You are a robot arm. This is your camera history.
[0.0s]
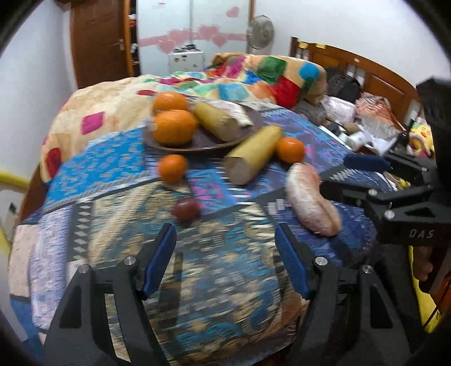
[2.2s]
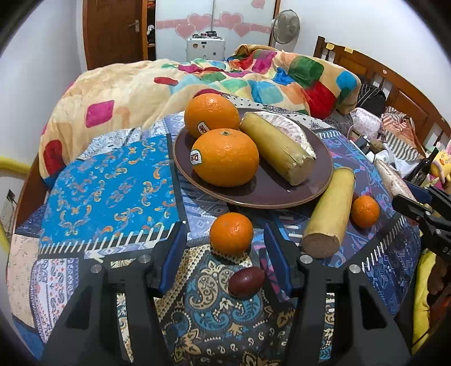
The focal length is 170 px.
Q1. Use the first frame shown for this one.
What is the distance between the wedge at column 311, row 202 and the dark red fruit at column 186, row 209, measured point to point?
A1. 10.6cm

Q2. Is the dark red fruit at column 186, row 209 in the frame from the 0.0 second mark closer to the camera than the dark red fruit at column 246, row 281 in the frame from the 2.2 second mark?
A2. No

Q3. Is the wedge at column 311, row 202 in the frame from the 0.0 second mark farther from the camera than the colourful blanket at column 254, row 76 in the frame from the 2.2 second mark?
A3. No

